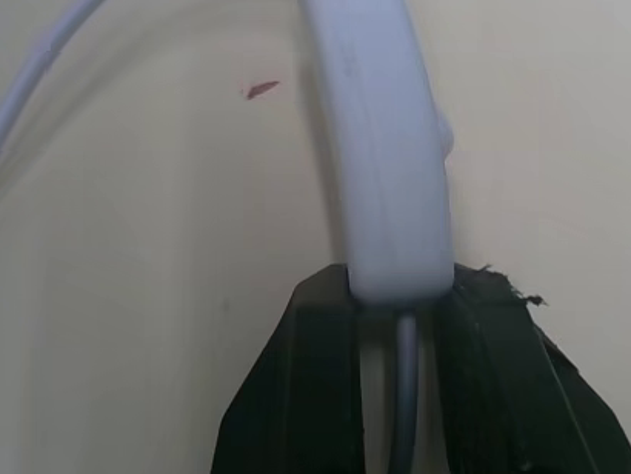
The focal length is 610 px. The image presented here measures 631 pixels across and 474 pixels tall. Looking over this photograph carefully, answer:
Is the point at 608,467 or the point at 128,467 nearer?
the point at 608,467

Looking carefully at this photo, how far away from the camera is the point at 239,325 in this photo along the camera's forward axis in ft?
0.363

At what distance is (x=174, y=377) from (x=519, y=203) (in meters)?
0.069

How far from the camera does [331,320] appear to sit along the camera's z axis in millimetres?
77

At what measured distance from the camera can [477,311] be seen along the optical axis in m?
0.075

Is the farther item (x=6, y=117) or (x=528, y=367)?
(x=6, y=117)

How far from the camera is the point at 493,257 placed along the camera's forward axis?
0.104 meters

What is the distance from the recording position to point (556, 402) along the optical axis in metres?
0.064

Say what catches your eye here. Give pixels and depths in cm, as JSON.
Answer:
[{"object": "switch", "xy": [373, 134], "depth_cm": 7.7}]

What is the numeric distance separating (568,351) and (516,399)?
0.123 ft

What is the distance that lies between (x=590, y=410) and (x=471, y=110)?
0.220 ft

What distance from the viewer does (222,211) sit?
0.119 m

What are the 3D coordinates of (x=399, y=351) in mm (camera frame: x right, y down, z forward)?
(12, 17, 87)

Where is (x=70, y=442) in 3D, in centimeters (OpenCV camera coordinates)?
(-4.4, 3.7, 11.0)

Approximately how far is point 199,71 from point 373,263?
0.075m

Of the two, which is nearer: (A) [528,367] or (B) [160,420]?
(A) [528,367]

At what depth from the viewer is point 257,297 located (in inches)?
4.39

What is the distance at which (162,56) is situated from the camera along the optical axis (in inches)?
5.24
